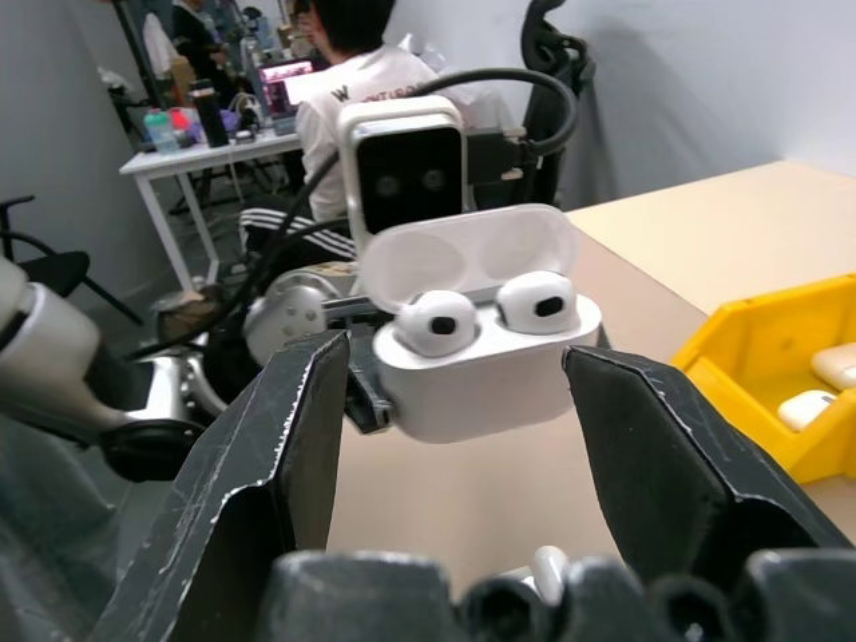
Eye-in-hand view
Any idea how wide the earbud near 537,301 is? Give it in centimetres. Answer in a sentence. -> That'd be about 2.1 cm.
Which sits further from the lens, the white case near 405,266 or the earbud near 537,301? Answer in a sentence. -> It would be the white case.
